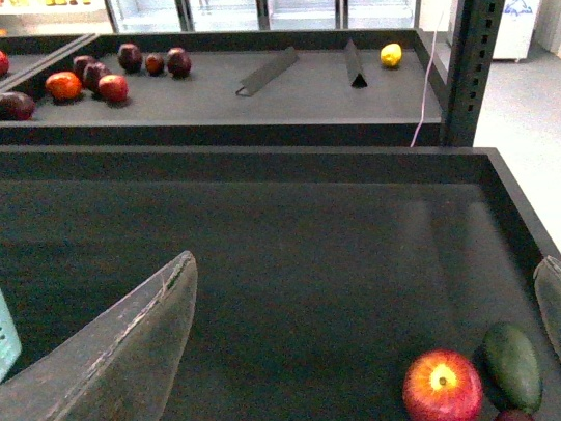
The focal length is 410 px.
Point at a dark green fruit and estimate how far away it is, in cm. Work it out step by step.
Location: (511, 365)
Opposite edges: (495, 381), (536, 353)
Size in pixels = √((536 − 495)² + (381 − 353)²) = 50 px
Actual size ≈ 5.5 cm
Depth = focal length × actual size ÷ size in pixels = 410 × 5.5 ÷ 50 = 45.1 cm
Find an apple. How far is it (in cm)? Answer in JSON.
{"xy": [444, 385], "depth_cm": 40.7}
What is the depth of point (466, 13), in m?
0.682
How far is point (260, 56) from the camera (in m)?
1.433
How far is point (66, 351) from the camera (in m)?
0.067
